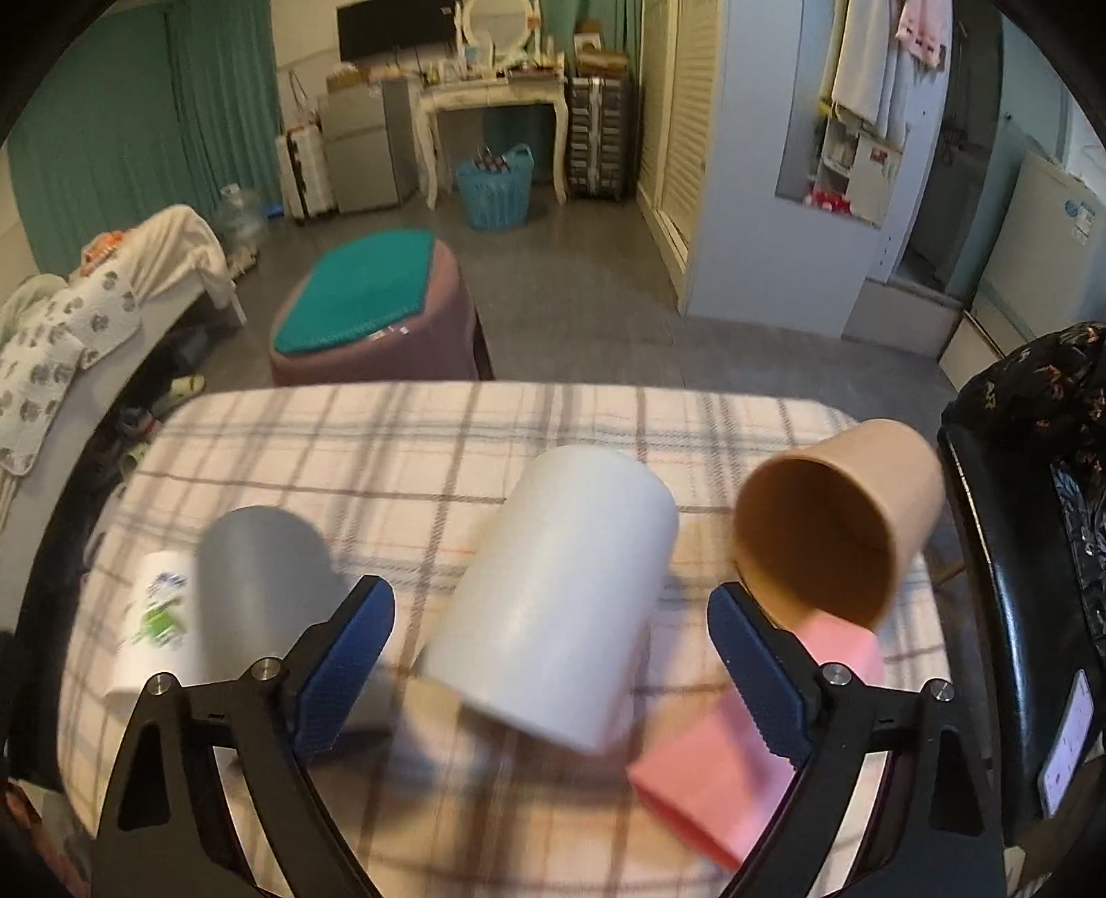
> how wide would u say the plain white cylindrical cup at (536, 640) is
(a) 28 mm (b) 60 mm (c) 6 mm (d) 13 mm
b
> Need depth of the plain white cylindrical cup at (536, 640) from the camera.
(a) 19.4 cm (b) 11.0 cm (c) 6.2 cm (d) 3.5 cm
b
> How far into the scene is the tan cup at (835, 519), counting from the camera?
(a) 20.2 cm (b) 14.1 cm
a
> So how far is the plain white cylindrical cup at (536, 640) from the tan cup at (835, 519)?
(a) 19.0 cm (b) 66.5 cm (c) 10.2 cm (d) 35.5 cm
a
